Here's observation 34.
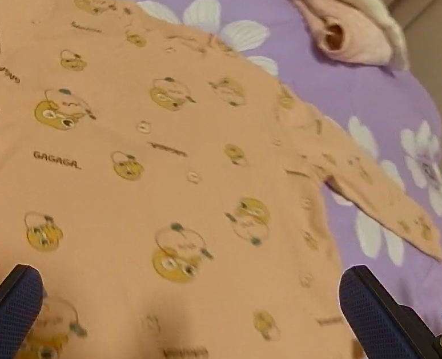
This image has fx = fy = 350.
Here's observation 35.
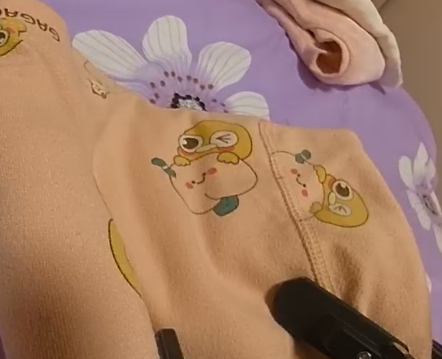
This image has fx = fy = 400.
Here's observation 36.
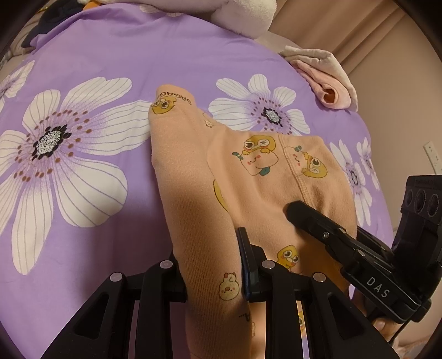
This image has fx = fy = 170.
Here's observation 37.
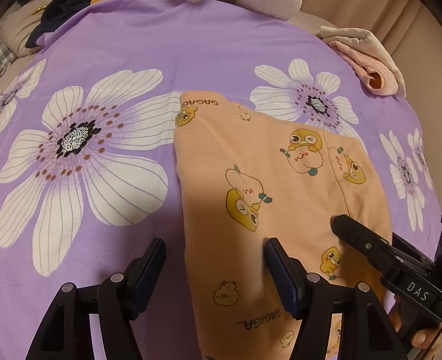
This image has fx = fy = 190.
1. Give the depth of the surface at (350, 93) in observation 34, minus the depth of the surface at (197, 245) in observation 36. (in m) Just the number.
0.504
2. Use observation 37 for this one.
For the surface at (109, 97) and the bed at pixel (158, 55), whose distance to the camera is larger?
bed at pixel (158, 55)
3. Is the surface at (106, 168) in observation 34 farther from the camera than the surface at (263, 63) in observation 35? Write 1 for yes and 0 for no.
0
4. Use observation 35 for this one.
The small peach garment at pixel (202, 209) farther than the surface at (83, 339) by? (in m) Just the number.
0.077
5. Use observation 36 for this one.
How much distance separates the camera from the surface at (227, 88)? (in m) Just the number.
0.260
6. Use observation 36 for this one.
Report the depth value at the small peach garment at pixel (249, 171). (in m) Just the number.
0.140
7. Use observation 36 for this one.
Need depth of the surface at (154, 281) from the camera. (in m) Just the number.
0.063
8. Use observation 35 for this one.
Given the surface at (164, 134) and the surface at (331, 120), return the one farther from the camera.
surface at (331, 120)
